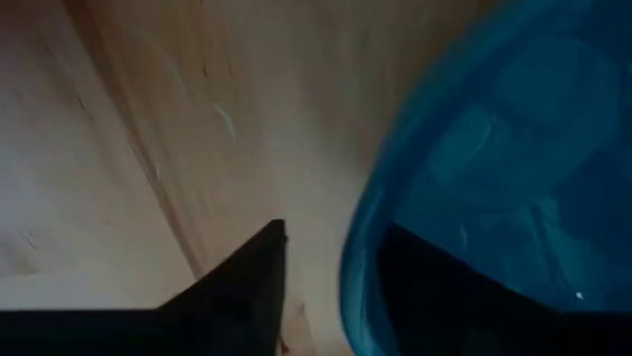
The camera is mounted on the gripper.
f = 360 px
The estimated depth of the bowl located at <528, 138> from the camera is 5.4 in.
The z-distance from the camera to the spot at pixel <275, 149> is 5.3 in.
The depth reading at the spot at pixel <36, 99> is 4.5 in.
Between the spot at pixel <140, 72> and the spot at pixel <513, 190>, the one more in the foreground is the spot at pixel <140, 72>.
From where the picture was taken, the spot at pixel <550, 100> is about 5.2 in away.
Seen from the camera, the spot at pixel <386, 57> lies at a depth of 4.8 in.
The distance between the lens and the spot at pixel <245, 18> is 4.3 in.
